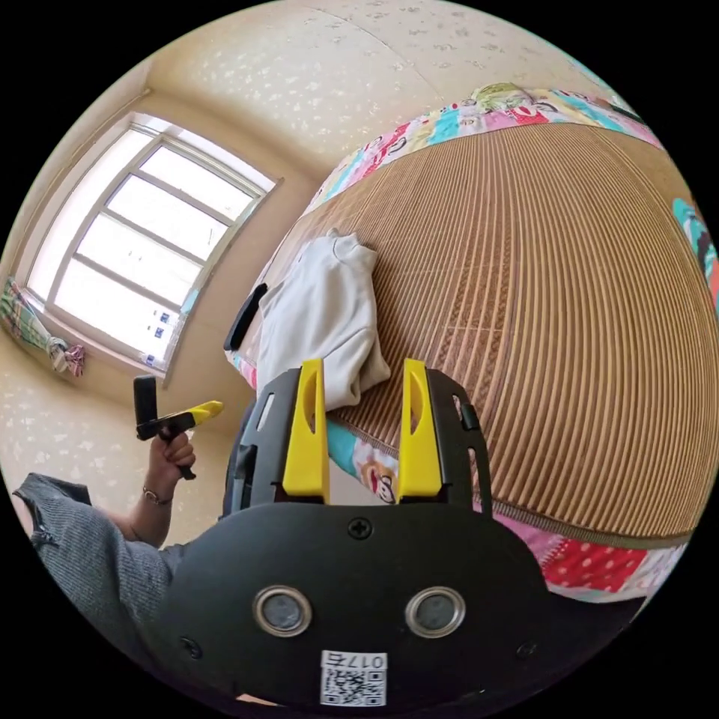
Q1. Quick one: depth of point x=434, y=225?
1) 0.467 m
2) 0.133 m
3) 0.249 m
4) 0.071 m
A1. 3

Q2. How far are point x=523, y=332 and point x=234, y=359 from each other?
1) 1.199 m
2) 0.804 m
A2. 2

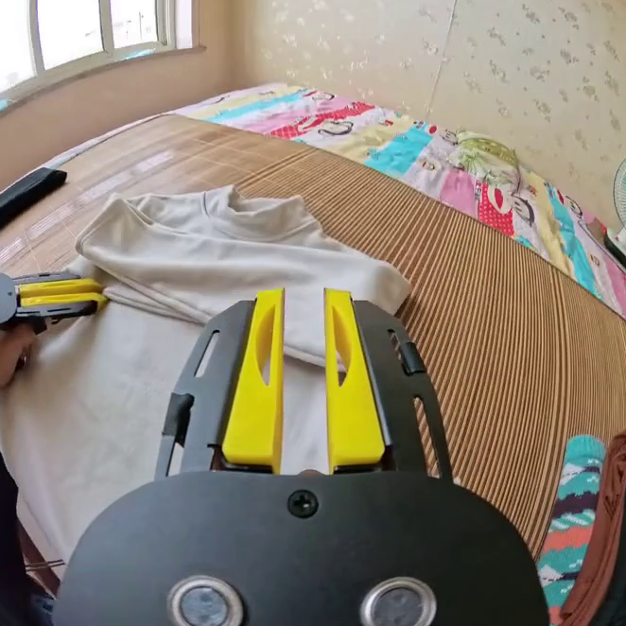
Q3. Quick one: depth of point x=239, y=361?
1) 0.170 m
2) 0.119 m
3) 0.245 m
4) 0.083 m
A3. 4

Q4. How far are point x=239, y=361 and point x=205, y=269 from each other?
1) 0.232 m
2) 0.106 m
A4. 1

